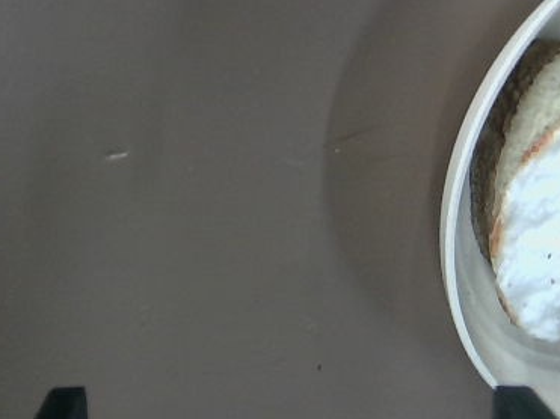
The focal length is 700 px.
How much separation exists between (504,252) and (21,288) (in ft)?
0.539

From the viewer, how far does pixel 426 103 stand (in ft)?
0.816

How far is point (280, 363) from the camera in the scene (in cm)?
26.6

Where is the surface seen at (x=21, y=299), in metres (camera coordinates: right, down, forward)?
(-0.082, 0.029, 0.221)

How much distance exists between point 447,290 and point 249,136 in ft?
0.279

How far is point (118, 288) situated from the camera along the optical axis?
23.1 centimetres

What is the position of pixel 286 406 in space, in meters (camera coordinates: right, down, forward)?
(0.002, 0.075, 0.273)

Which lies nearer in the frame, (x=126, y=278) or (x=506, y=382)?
(x=126, y=278)

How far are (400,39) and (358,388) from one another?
136mm

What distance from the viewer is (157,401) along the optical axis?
0.827 feet

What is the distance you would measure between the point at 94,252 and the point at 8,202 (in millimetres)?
32

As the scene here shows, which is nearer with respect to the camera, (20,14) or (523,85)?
(20,14)

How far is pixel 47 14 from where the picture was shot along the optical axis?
19.4cm

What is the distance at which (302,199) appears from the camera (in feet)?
0.802

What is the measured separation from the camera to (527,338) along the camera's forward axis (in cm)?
29.3

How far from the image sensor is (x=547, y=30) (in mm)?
238

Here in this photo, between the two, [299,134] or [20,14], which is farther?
[299,134]

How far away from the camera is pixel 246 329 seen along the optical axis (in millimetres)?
255

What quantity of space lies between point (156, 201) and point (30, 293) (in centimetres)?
4.9

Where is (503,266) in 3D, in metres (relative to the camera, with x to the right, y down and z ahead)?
(0.078, 0.020, 0.255)

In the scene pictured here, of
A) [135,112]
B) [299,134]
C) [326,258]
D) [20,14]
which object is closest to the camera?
[20,14]

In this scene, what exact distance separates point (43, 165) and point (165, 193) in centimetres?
4.0

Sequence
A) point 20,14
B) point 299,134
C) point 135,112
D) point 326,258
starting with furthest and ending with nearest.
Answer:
point 326,258 → point 299,134 → point 135,112 → point 20,14
